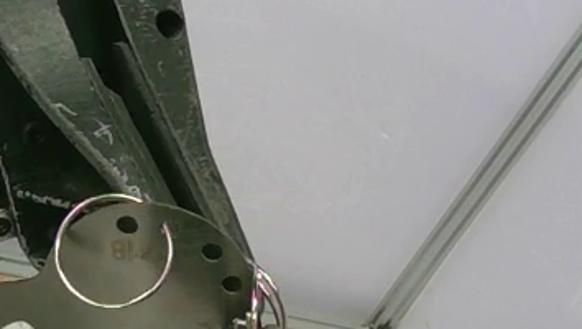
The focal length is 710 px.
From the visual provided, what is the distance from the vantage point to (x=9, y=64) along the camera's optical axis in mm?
178

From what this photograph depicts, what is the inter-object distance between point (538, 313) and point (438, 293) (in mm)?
185

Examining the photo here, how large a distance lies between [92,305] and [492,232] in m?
0.942

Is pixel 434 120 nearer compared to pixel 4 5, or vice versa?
pixel 4 5

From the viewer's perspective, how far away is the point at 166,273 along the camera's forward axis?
0.153 metres

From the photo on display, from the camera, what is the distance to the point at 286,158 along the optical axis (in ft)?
3.077

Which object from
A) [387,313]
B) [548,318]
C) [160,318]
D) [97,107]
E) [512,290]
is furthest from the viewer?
[387,313]

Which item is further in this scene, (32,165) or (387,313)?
(387,313)

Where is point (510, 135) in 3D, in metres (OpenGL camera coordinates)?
(0.307, 0.038, -1.026)

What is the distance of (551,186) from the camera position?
0.965m

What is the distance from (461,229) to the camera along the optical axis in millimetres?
1073

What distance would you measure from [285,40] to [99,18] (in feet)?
2.204

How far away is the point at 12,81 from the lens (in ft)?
0.588

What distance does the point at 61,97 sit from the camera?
0.558ft

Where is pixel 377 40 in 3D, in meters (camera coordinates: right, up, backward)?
(0.103, 0.147, -0.892)

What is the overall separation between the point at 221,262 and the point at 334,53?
745mm

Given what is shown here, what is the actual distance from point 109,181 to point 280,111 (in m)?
0.736

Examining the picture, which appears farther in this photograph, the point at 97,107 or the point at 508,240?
the point at 508,240

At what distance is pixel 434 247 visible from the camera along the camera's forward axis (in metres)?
1.089

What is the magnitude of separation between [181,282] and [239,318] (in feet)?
0.049

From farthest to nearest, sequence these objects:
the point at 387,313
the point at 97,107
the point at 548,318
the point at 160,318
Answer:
the point at 387,313 → the point at 548,318 → the point at 97,107 → the point at 160,318

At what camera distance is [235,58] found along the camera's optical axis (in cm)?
84.4

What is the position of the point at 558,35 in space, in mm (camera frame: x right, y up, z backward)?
(349, 166, -976)
